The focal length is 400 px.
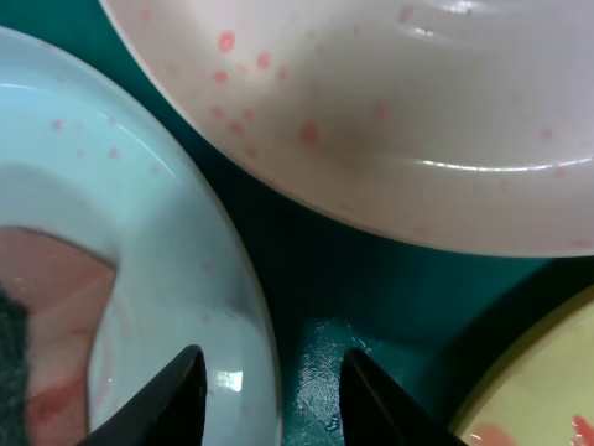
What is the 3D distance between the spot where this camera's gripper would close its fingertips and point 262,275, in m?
0.029

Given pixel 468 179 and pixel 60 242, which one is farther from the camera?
pixel 60 242

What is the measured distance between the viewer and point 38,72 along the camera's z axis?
4.29 inches

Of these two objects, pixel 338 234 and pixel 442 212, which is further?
pixel 338 234

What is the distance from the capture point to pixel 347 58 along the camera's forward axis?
96 millimetres

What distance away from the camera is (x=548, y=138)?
9.3cm

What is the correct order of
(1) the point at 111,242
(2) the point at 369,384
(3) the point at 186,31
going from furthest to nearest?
(1) the point at 111,242
(3) the point at 186,31
(2) the point at 369,384

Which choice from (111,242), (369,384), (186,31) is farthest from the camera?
(111,242)

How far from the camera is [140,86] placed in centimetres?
11.1

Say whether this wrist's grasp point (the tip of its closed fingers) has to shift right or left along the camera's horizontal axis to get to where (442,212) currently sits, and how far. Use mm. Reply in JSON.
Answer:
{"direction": "right", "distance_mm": 38}

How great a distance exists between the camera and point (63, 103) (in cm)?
11.2

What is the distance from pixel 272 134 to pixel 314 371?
0.069 meters

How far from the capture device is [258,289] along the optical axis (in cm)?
11.1

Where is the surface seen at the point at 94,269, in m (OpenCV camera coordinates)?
(-0.060, 0.014, 0.115)

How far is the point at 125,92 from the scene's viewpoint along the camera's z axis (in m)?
0.112

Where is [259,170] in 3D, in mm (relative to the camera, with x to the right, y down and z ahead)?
(-8, -11, 86)

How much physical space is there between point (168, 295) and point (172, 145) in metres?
0.045

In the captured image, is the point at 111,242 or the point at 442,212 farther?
the point at 111,242

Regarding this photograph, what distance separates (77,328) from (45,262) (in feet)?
0.072

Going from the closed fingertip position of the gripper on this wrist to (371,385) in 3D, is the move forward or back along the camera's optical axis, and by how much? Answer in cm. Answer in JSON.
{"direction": "back", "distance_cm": 2.1}

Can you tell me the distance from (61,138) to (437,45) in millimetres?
106

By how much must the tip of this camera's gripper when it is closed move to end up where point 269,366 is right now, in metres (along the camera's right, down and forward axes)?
(-0.001, 0.005, 0.017)

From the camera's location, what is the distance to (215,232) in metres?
0.110

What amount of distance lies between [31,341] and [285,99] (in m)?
0.088

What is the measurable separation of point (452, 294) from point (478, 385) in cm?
2.5

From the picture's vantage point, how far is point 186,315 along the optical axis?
0.118 m

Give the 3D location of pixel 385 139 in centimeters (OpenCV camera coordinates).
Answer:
(2.1, -2.0, 9.7)
